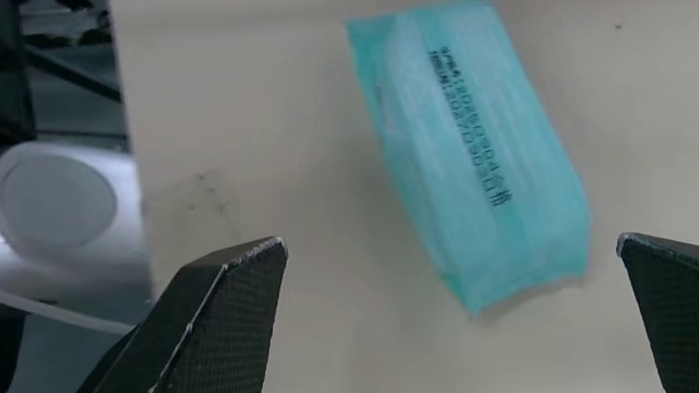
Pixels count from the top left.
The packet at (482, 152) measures 1.9 inches across.
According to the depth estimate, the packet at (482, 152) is 5.2 inches from the camera.
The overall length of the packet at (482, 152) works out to 3.5 inches.
